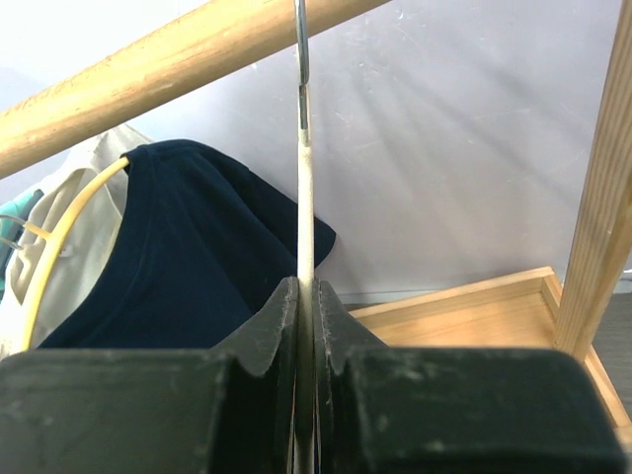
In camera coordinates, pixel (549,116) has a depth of 393 millimetres.
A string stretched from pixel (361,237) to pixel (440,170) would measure 175 millimetres.
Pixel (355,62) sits 388 millimetres from the camera.
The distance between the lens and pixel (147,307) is 301 millimetres.
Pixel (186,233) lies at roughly 370 millimetres from the camera.
